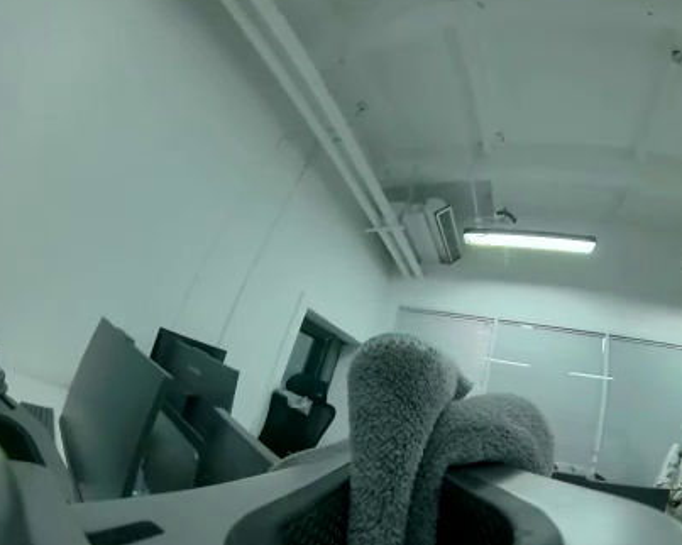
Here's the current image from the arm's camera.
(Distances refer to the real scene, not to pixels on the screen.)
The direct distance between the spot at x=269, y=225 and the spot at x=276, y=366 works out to 4 ft.
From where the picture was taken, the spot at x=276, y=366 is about 6 ft away.
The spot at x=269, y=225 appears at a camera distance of 6 ft.
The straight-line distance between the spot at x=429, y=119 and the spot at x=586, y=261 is 8 ft.
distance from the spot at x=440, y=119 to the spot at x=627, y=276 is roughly 9 ft
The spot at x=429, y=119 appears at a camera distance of 7 ft.
